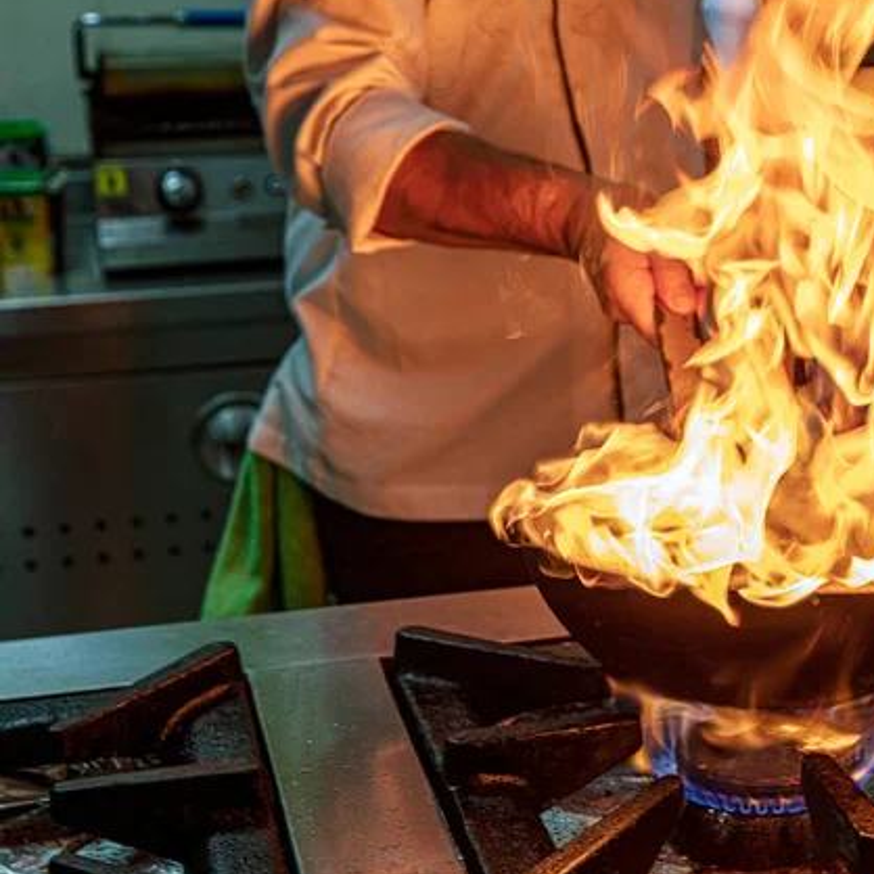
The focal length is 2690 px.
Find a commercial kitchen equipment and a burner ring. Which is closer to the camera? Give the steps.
Commercial kitchen equipment: at (176, 151), depth ≈ 328.6 cm
Burner ring: at (741, 776), depth ≈ 181.5 cm
Comparison: 181.5 < 328.6
Answer: burner ring
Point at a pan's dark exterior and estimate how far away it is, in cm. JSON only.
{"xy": [762, 640], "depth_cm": 172.1}
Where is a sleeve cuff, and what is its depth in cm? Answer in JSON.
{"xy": [373, 159], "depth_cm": 213.5}
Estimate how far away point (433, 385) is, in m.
2.534
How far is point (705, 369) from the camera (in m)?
2.013
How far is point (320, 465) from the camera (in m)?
2.554
